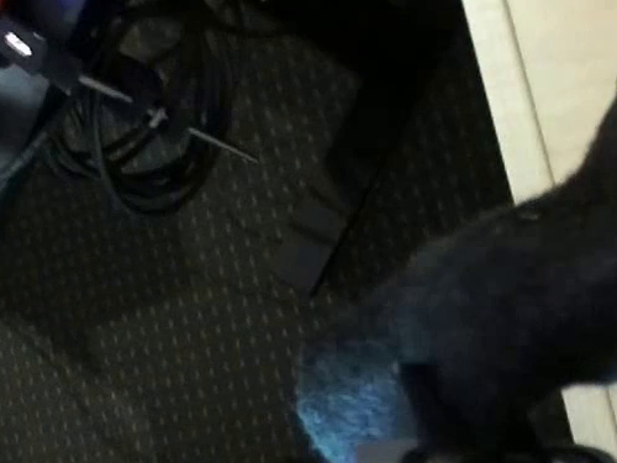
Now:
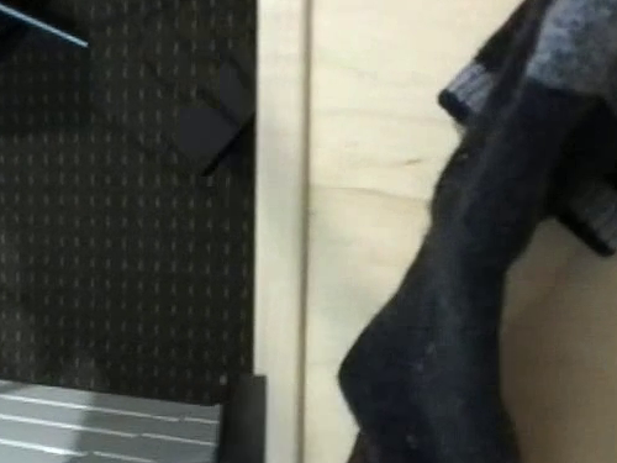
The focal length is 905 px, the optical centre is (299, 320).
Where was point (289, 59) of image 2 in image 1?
[512, 68]
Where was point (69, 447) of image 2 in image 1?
out of view
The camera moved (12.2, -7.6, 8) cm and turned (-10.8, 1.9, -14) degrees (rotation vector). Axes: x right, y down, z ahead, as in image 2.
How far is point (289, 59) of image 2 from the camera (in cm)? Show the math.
Match in image 1: (512, 68)
Lens distortion: small
Without the rotation = (512, 68) rotated by (10.8, -1.9, 14) degrees = (573, -62)
Parallax in x = 573 - 289 = 284 px
Pixels from centre = 573 - 299 = 274 px
Depth = (focal length * move right - pixels from centre * move ahead) / parallax = (905 * 12.2 - 274 * 8) / 284 = (11041 - 2192) / 284 = 8849 / 284 = 31.2 cm
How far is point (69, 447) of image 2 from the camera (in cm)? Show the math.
Match in image 1: out of view, so can't triangulate
Estimated depth: about 77.2 cm
